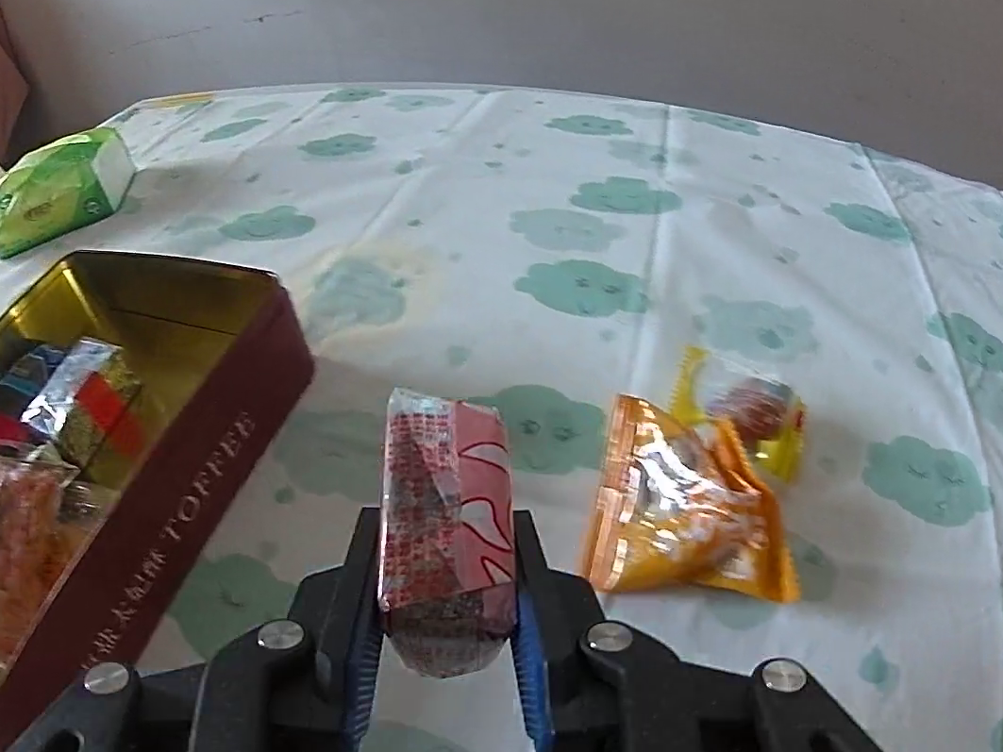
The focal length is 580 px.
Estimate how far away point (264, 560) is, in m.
0.201
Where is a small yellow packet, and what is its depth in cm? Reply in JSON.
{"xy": [680, 508], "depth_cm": 17.2}
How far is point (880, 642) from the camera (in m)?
0.142
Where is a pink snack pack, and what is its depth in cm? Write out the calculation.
Pixel: (444, 508)
Endpoints: (380, 533), (512, 533)
Apparent span = 512 - 380 = 132 px
Physical span ~ 2.3 cm
Depth = focal length * physical span / apparent span = 580 * 2.3 / 132 = 10.1 cm
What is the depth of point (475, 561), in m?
0.095
